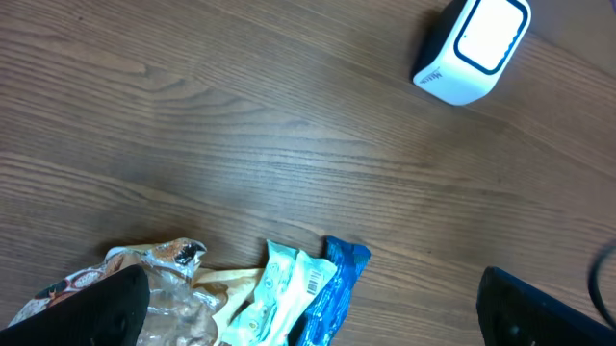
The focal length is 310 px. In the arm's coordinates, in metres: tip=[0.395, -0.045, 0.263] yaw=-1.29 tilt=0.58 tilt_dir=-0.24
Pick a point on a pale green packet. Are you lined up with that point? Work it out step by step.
Pale green packet: pixel (298, 274)
Spot straight below the gripper: (233, 211)
Offset right in the picture ≈ 0.064 m
Offset up in the picture ≈ -0.063 m
Picture right, in the arm's axes = (cos(yaw), sin(yaw)) = (cos(-1.29), sin(-1.29)) = (0.277, -0.961)
Picture up, in the arm's axes = (-sin(yaw), cos(yaw)) = (0.961, 0.277)
Move = offset right × picture right + offset up × picture up = 0.064 × (0.277, -0.961) + (-0.063) × (0.961, 0.277) = (-0.043, -0.079) m
Goal = tip + move = (0.395, -0.045) + (-0.043, -0.079) = (0.352, -0.124) m
Length of the move = √((-0.043)² + (-0.079)²) = 0.090 m
Lined up (within 0.02 m)? 0.090 ≥ 0.02, so no
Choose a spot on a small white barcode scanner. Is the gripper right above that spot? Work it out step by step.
Small white barcode scanner: pixel (475, 34)
Spot straight below the gripper: (233, 211)
Offset right in the picture ≈ 0.268 m
Offset up in the picture ≈ 0.211 m
Picture right, in the arm's axes = (cos(yaw), sin(yaw)) = (cos(-1.29), sin(-1.29)) = (0.277, -0.961)
Picture up, in the arm's axes = (-sin(yaw), cos(yaw)) = (0.961, 0.277)
Move = offset right × picture right + offset up × picture up = 0.268 × (0.277, -0.961) + 0.211 × (0.961, 0.277) = (0.277, -0.199) m
Goal = tip + move = (0.395, -0.045) + (0.277, -0.199) = (0.672, -0.244) m
Length of the move = √(0.277² + (-0.199)²) = 0.341 m
Lined up (within 0.02 m)? 0.341 ≥ 0.02, so no
